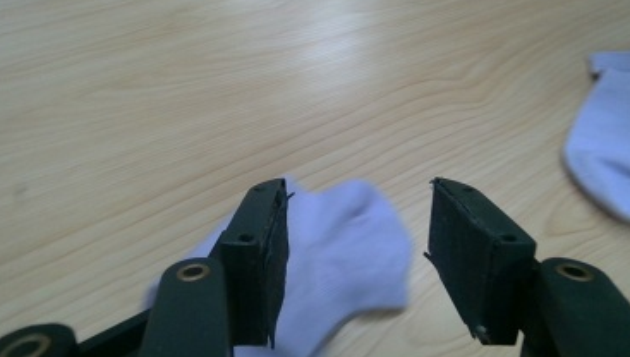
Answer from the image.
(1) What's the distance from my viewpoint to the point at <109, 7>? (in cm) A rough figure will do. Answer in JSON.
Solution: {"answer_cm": 32}
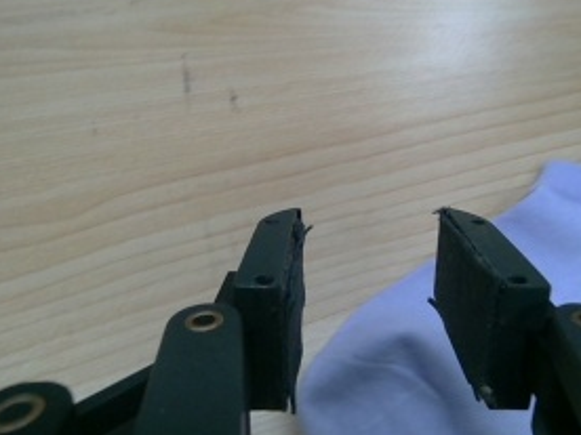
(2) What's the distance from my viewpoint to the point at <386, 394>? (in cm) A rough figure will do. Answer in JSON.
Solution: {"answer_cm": 13}
